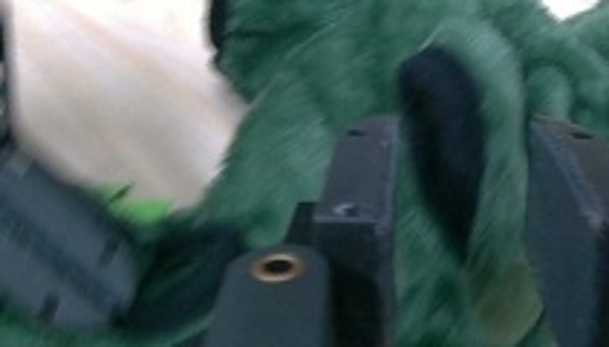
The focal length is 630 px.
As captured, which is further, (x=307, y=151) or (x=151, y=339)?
(x=307, y=151)

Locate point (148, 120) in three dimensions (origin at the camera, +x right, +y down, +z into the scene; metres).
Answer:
(-0.056, -0.020, 0.241)

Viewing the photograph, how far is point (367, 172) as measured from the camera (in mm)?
83

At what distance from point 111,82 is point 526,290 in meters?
0.186

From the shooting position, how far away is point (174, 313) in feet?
0.514

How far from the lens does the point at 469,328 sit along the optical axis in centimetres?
14.0

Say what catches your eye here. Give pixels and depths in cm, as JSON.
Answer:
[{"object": "black cuff", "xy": [443, 122], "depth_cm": 12.1}]

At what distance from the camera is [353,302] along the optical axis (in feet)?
0.244

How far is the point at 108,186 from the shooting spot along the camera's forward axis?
22.8cm

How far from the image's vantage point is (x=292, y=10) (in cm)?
19.0

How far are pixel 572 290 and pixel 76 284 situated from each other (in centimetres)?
10.6

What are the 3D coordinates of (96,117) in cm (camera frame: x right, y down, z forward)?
(-7.6, -2.2, 24.8)

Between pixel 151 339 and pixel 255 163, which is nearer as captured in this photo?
pixel 151 339

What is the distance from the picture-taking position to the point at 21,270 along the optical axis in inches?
5.53

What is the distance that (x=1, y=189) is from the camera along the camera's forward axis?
0.470 feet

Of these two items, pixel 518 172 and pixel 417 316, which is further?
pixel 417 316

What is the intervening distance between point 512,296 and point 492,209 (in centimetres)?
2.2

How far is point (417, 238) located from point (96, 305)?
71 mm
